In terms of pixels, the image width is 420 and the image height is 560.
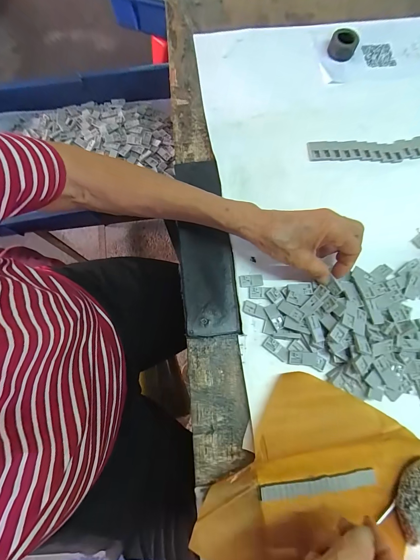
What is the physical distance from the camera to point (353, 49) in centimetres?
38.1

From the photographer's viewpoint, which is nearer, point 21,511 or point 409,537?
point 21,511

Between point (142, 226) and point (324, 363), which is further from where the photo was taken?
point (142, 226)

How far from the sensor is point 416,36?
39.2cm

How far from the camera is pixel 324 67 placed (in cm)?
38.8

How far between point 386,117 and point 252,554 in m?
0.552

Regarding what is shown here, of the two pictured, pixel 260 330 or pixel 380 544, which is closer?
pixel 380 544

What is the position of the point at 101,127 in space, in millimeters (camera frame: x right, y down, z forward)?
(-218, -308, 539)

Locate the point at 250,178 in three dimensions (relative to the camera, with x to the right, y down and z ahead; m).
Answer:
(0.055, -0.138, 0.364)

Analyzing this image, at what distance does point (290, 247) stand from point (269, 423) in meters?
0.164

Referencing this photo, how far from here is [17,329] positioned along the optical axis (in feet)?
0.703

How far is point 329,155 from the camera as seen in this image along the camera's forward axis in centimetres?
34.9

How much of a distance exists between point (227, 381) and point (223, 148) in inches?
11.38

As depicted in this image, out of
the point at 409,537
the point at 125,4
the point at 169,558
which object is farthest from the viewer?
the point at 125,4

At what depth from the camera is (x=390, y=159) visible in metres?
0.350

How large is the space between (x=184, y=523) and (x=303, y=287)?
0.311m

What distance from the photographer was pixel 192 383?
0.284m

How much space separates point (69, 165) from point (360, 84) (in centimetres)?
41.2

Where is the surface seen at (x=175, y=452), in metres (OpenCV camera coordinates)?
(-0.051, 0.251, 0.388)

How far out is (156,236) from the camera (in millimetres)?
1063

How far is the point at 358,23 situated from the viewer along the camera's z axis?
0.426m

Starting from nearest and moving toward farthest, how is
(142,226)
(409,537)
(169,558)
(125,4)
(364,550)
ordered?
(364,550) < (409,537) < (169,558) < (125,4) < (142,226)

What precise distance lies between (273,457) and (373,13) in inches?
26.25
